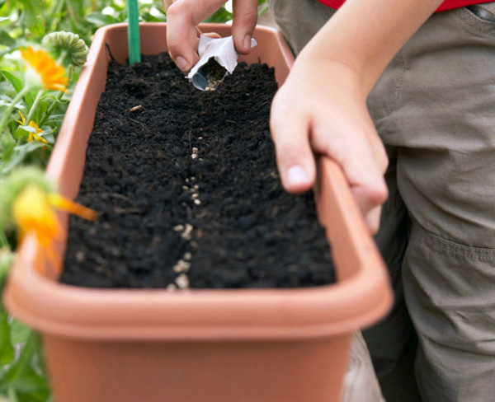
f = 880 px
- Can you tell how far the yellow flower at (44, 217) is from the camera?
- about 15.8 inches
